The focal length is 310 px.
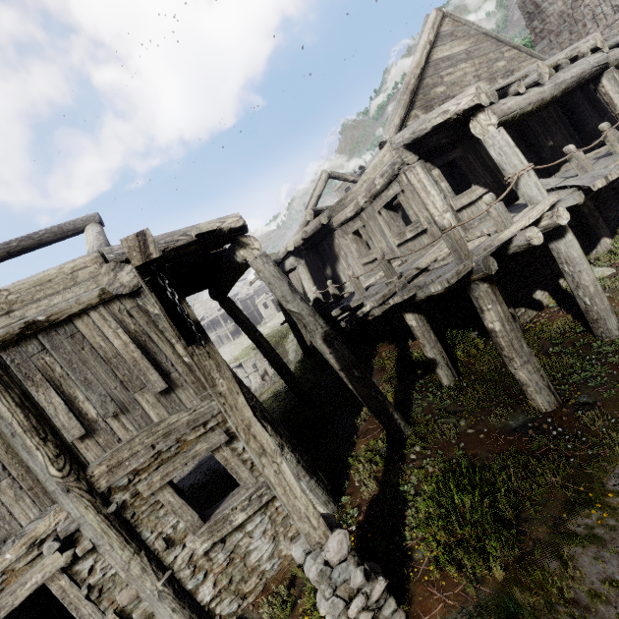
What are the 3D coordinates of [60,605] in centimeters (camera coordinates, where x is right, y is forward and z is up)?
(-475, 602, -565)

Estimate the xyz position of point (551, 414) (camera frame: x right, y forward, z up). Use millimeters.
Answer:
(3942, 5124, -1700)

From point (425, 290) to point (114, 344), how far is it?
559 cm

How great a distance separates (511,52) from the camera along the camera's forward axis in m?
10.5

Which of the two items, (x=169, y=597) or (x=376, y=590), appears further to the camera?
(x=169, y=597)

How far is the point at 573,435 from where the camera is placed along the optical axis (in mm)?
4573

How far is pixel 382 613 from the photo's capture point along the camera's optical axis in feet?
11.5

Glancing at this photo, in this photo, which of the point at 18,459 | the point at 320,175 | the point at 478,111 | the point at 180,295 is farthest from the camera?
the point at 320,175

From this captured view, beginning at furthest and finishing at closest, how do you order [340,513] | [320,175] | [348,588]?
1. [320,175]
2. [340,513]
3. [348,588]

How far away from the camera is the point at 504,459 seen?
15.8ft

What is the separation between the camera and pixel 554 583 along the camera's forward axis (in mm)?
3057

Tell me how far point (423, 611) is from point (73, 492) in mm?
4693

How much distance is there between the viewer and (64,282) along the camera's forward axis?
16.0 ft

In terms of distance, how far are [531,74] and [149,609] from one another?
12.1m

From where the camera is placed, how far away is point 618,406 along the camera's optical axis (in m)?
4.62

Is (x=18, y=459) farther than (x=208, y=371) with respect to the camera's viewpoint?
Yes

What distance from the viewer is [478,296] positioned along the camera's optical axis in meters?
5.27

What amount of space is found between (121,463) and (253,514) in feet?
7.31

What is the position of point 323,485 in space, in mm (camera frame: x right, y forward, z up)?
(255, 5649, -3158)

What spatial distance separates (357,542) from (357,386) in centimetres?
250

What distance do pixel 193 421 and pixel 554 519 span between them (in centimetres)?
501

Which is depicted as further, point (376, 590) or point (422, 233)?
point (422, 233)

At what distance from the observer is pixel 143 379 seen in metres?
4.92
